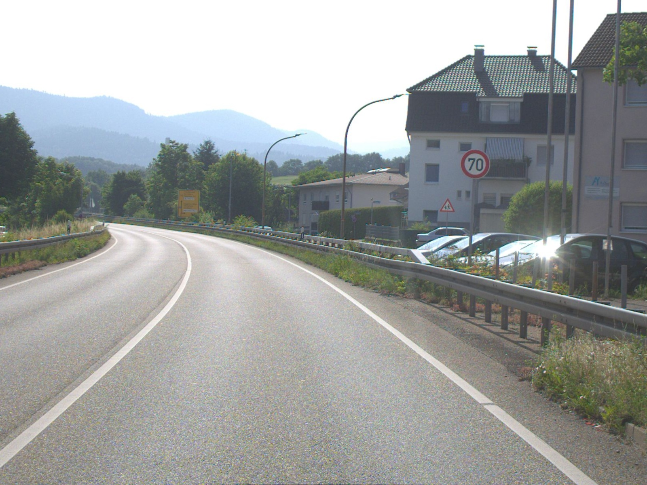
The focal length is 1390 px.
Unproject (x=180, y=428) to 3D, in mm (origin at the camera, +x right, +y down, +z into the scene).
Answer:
(-1051, 1355, 10149)

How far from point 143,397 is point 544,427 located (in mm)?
3533

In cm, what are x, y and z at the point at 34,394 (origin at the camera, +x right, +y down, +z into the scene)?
(-250, 131, 1197)

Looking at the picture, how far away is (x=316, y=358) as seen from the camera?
15.3m

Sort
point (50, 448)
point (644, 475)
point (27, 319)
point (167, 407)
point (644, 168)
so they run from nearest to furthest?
point (644, 475)
point (50, 448)
point (167, 407)
point (27, 319)
point (644, 168)

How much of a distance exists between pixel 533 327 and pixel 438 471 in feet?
34.4

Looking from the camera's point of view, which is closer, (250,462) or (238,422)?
(250,462)

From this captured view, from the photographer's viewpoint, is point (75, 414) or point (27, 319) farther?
point (27, 319)

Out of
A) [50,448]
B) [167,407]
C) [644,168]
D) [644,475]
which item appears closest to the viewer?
[644,475]

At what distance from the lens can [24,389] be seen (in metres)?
12.3

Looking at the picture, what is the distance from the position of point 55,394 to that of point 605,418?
4713 millimetres

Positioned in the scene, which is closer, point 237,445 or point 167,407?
point 237,445

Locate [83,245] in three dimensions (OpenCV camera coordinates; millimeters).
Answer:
(-9156, 93, 52714)

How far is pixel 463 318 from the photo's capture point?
71.6 ft

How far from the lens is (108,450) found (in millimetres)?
9120

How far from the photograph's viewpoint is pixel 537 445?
9468 millimetres

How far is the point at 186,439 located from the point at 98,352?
621cm

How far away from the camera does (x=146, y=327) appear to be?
19.0 metres

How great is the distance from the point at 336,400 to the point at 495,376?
99.8 inches

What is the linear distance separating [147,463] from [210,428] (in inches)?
61.3

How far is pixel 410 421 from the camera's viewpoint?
10.6 metres

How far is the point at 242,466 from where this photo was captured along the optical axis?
852 centimetres

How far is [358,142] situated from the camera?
175 ft
